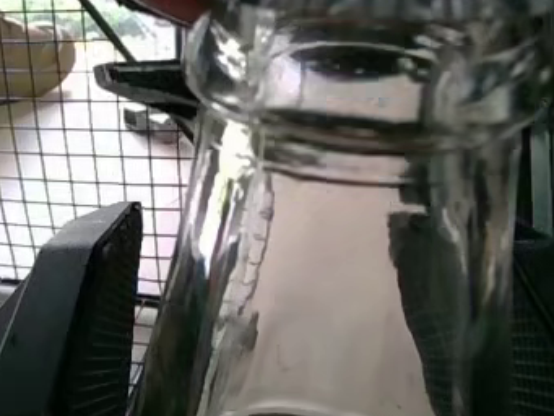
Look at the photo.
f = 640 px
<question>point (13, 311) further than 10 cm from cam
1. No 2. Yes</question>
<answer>1</answer>
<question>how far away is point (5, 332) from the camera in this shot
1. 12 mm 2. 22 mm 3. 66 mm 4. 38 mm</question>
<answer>3</answer>
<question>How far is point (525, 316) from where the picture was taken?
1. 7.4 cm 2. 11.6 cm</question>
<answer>1</answer>
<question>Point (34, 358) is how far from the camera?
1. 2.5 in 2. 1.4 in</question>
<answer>1</answer>
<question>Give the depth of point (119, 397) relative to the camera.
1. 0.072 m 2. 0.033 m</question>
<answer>1</answer>
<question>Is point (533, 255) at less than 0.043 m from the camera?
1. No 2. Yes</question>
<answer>1</answer>
